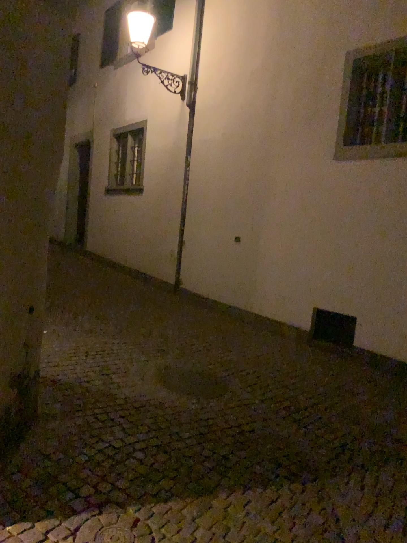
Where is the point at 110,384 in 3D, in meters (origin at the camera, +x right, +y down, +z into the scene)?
(-0.83, 1.06, 4.06)

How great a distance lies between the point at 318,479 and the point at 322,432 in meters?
0.68

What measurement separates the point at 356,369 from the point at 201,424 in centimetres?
221

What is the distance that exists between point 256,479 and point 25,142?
2549 mm

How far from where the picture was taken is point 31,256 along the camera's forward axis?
9.58ft

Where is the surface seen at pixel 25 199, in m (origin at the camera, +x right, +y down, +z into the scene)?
(-1.10, -0.41, 2.80)

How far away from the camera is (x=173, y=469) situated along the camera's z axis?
287cm

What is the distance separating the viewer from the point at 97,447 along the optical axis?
3.00 m

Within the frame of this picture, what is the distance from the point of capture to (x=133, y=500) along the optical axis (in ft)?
8.28

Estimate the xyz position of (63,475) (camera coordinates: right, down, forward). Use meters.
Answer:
(-0.82, 1.23, 2.66)

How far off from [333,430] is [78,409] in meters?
2.03

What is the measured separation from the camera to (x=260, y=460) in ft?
10.2

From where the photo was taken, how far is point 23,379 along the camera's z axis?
303cm

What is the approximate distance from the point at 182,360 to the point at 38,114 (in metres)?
2.99

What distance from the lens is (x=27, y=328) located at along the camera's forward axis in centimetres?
298

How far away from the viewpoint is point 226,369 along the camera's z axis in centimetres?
482

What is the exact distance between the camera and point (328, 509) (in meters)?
2.68
